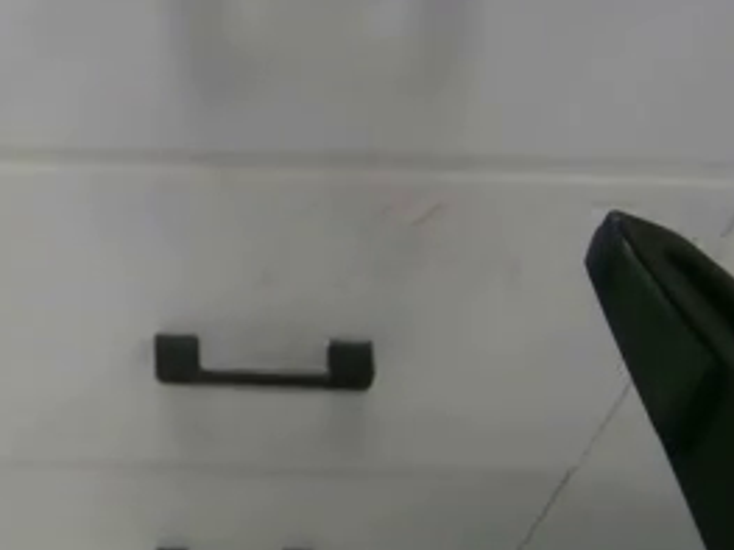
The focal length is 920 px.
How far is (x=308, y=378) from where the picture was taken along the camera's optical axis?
0.432 m

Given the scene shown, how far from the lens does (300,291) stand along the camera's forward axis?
41.0 centimetres

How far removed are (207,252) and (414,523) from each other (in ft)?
0.852

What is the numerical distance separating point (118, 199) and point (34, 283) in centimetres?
6.1

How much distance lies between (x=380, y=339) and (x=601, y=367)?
4.51 inches

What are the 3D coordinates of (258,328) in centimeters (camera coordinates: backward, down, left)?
(-42.2, 2.5, 5.1)

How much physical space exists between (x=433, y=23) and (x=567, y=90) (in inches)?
2.39

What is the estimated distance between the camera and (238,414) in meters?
0.466

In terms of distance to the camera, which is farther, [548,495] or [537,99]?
[548,495]

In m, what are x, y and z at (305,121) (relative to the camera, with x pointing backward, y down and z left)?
(-0.347, -0.057, 0.024)

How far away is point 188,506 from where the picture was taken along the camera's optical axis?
0.520 metres

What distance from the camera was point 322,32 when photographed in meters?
0.322

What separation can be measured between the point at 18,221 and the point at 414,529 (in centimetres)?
32.4

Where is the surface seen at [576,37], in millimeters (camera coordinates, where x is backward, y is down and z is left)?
(-341, -83, -70)

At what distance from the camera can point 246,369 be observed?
1.447 ft

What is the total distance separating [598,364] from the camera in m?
0.475

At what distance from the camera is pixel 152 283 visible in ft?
1.287

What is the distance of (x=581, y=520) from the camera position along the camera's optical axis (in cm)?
58.4

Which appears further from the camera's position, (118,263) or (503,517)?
(503,517)

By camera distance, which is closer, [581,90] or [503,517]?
[581,90]

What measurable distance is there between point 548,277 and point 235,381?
14.8 centimetres
